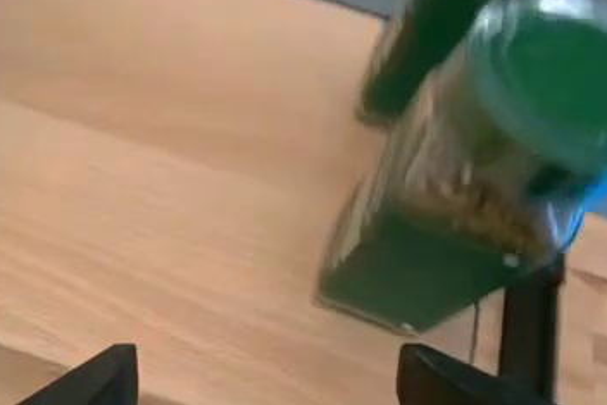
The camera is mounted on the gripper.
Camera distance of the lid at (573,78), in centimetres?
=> Approx. 12.0 centimetres.
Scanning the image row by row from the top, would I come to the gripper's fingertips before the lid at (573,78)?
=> No.
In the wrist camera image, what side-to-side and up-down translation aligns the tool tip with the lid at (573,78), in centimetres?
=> Right by 6.5 centimetres, then up by 5.3 centimetres.
